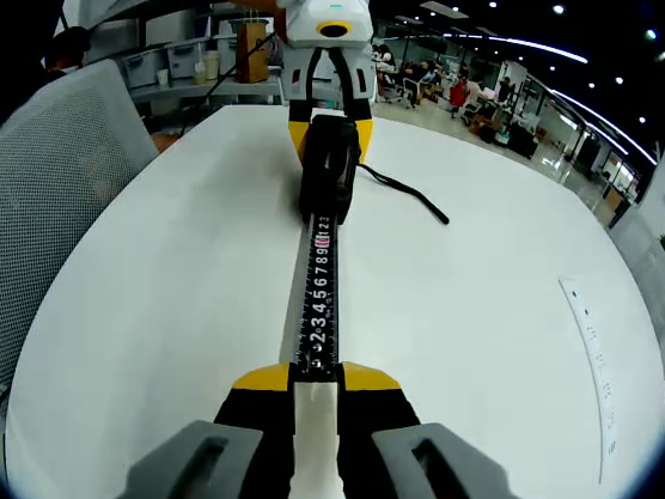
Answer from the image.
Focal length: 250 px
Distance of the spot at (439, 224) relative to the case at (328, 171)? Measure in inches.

5.8 in

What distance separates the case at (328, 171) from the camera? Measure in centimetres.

19.8 cm

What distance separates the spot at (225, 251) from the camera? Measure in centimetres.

19.7 cm

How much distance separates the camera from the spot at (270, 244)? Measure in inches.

8.3 in

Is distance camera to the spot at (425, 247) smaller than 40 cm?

yes

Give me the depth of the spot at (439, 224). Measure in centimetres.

27.0 cm

